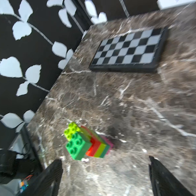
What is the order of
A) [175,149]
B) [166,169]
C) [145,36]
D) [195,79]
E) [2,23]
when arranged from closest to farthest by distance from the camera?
[166,169], [175,149], [195,79], [145,36], [2,23]

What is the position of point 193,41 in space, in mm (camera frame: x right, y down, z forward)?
(257, -142, 284)

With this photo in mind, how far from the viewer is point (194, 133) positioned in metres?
0.205

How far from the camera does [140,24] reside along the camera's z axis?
0.442 m

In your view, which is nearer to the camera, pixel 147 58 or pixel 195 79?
pixel 195 79

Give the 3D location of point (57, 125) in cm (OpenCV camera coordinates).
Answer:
(-17.1, 10.9, 48.3)

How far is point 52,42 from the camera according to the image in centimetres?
66.3

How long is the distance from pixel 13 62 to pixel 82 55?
1.130 feet

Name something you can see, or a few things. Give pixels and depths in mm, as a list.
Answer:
- green toy block (88, 144): 183 mm

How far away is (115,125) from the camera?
318 mm

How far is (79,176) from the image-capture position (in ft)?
1.039

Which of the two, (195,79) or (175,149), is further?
(195,79)

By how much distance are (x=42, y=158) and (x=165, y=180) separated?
19.62 inches

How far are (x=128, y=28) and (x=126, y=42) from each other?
0.406 ft

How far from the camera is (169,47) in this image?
31.9 cm

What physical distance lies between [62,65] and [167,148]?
0.695 meters

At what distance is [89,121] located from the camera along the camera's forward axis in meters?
0.384

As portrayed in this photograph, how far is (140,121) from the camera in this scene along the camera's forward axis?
27.9cm
